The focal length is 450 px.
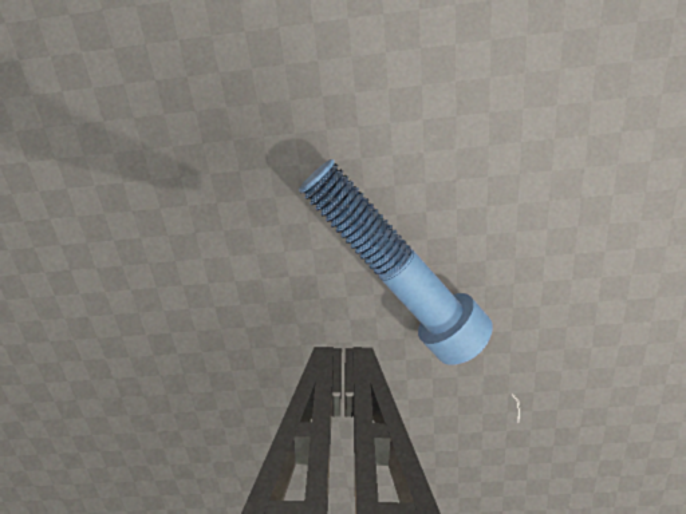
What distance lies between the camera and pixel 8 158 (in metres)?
0.161

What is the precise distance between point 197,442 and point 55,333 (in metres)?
0.081

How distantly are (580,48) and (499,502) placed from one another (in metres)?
0.206

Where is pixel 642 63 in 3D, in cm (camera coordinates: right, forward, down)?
(9.4, 14.1, -6.1)

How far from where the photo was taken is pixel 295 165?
15.8 cm

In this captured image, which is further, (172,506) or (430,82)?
(172,506)

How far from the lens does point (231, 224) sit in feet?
0.553

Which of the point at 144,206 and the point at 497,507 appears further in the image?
the point at 497,507

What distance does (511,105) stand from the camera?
147 millimetres

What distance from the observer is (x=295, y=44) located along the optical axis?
0.467 feet

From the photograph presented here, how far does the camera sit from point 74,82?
150 mm

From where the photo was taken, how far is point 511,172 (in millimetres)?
156

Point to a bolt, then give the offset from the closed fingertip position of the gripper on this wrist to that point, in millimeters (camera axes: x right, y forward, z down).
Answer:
(399, 268), offset (19, 48, -20)

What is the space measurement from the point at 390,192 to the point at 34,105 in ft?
0.413

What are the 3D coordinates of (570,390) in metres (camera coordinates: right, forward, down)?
(0.098, 0.194, 0.058)

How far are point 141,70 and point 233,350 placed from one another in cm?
11.3

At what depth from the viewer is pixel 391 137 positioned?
15.3 cm

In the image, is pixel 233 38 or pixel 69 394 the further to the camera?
pixel 69 394
